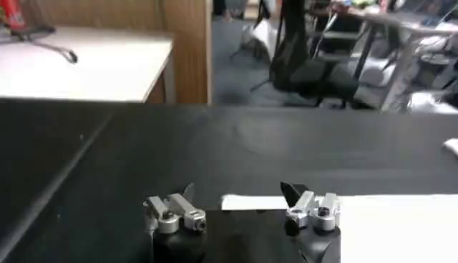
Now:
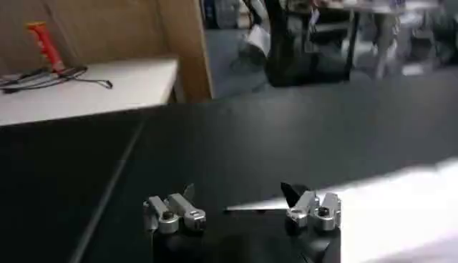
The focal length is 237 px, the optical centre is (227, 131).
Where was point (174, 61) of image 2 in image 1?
[170, 41]
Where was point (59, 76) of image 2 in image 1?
[11, 33]
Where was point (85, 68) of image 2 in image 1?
[51, 30]
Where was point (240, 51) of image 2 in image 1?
[243, 43]
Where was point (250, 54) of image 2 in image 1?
[252, 48]
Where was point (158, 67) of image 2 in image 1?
[149, 44]
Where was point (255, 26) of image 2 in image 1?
[263, 19]
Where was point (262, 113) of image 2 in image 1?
[284, 144]
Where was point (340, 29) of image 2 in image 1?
[348, 39]
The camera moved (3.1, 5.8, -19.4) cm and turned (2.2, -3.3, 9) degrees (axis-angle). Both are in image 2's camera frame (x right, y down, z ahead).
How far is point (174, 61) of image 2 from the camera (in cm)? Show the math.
In image 1: (170, 41)
Lens distortion: small
Corrected for the turn = (170, 41) rotated by (-2.2, 3.3, -9) degrees = (173, 61)
Disparity in x = 173 - 174 = -1 px, too small to triangulate
Depth ≈ 104.4 cm
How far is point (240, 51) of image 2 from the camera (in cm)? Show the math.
In image 1: (243, 43)
Lens distortion: small
Corrected for the turn = (243, 43) rotated by (-2.2, 3.3, -9) degrees = (243, 50)
Disparity in x = 243 - 240 = 3 px, too small to triangulate
Depth ≈ 404.7 cm
